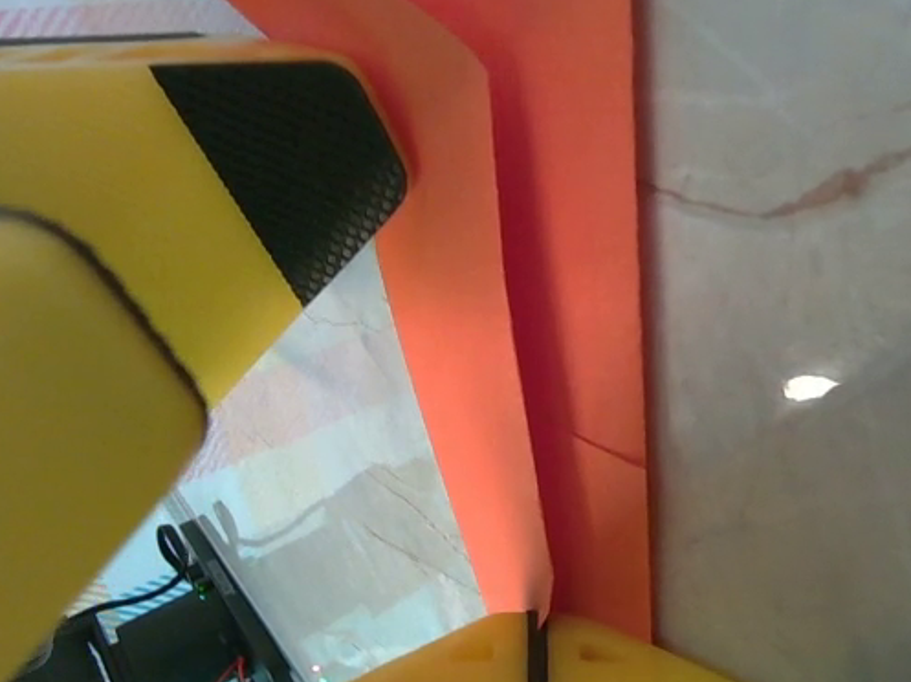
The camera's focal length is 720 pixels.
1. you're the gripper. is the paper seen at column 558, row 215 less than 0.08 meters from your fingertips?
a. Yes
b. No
a.
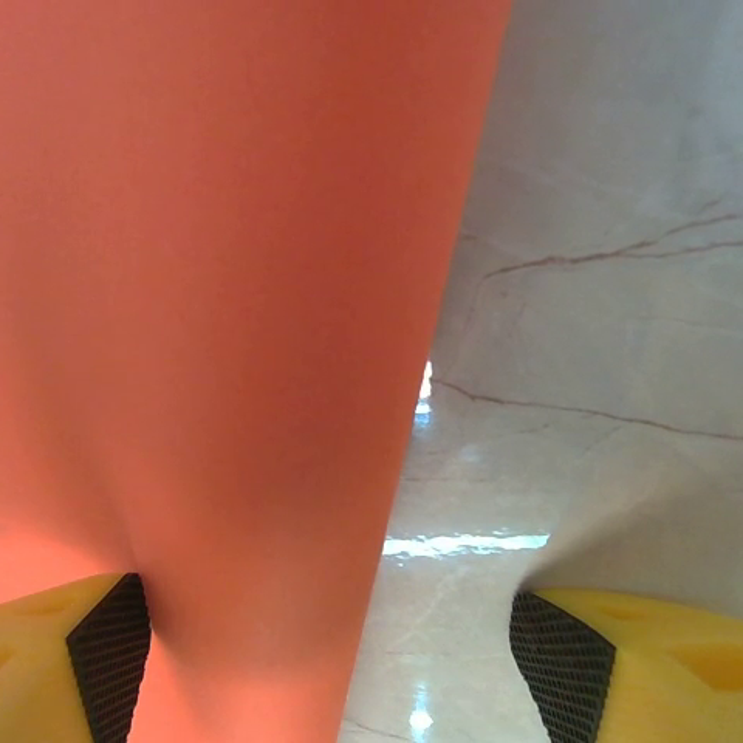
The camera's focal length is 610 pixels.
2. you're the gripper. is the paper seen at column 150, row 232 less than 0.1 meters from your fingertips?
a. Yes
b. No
a.
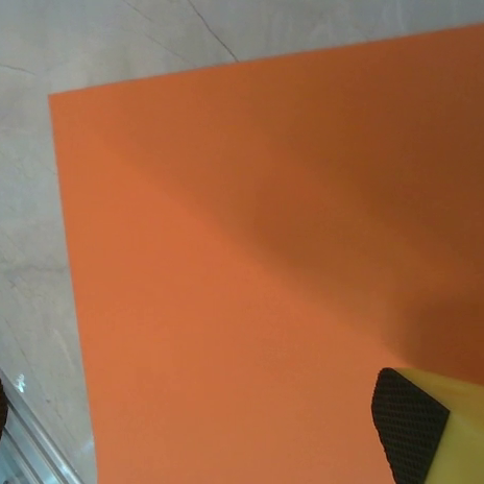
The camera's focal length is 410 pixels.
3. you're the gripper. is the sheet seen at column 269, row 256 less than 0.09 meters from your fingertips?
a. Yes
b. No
a.
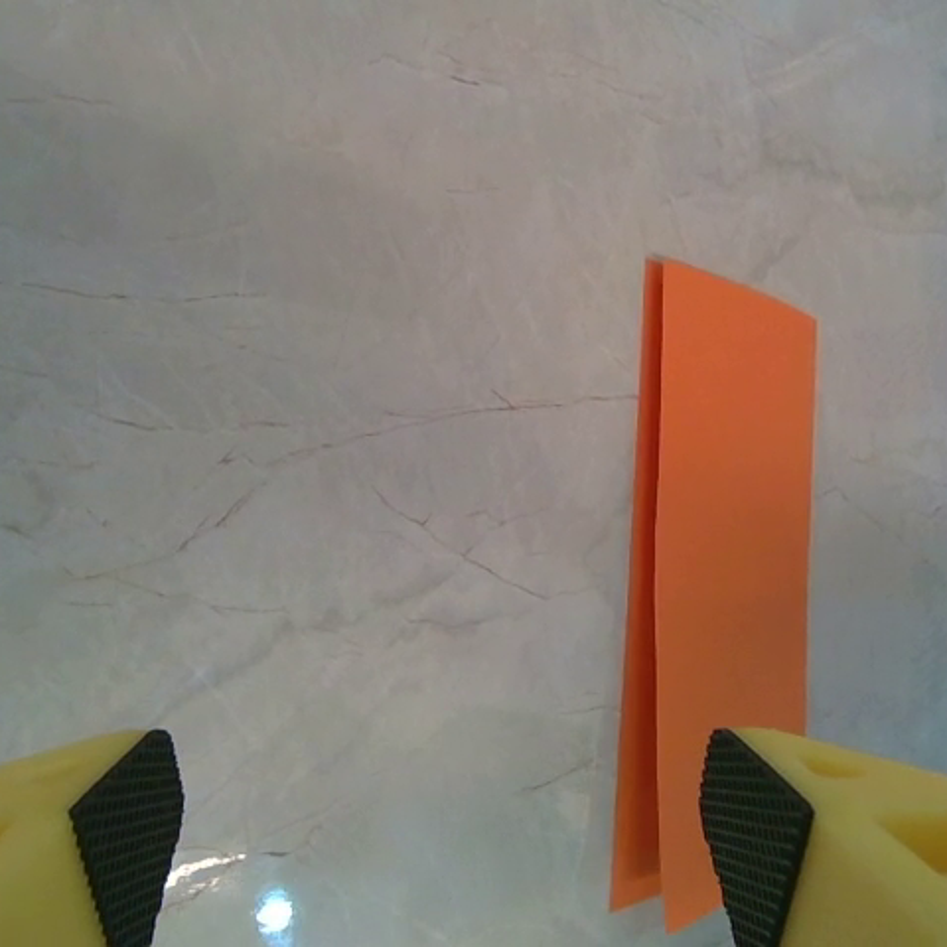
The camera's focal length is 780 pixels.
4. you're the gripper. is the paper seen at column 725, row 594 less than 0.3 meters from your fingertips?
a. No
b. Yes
b.
